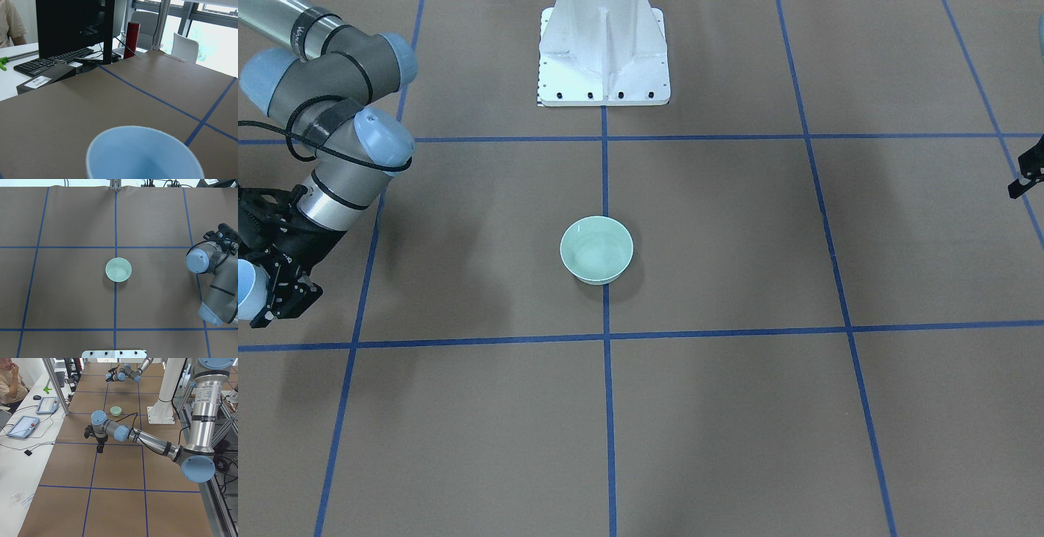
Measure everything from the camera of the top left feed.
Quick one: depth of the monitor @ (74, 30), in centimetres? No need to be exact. Approx. 65 centimetres.
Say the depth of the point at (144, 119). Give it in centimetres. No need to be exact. Approx. 43 centimetres.
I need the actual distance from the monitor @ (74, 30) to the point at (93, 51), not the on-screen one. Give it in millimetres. Approx. 408 millimetres.
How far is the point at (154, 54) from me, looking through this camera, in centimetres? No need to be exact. Approx. 85 centimetres.
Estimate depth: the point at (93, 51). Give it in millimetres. Approx. 1055 millimetres.
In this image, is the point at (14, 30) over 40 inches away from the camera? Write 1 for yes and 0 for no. 1
